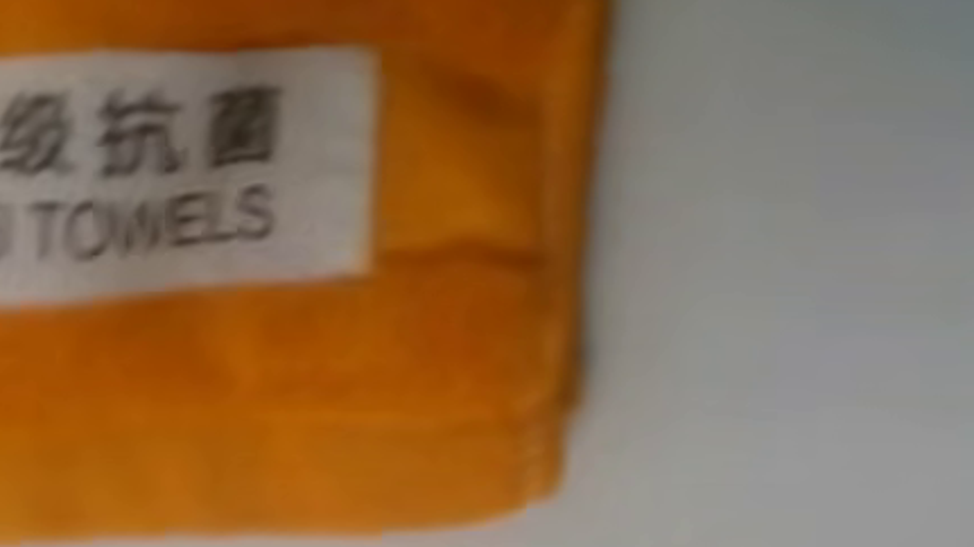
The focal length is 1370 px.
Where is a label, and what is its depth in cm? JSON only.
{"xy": [77, 177], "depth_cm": 18.6}
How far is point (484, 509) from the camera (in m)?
0.195
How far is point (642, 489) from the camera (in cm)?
19.9
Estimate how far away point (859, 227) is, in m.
0.195
